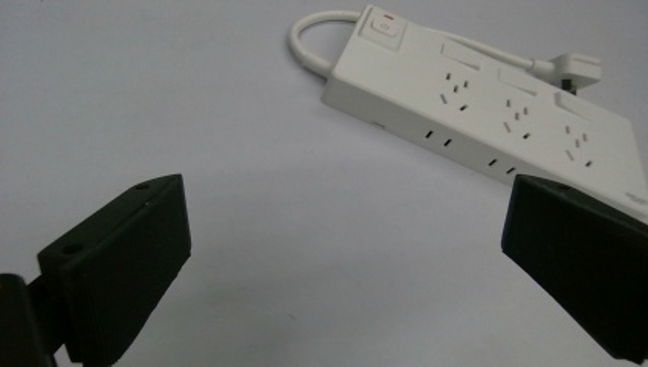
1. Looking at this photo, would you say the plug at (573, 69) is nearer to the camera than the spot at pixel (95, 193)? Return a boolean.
false
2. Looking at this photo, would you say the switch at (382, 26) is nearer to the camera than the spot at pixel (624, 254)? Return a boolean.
false
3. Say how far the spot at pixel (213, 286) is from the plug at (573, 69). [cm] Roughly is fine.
It's about 29cm.
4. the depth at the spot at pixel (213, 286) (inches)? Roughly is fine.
It's about 6in away.
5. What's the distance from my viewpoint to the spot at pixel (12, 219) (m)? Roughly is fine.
Around 0.14m.
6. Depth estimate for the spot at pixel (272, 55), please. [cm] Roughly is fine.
23cm or so.
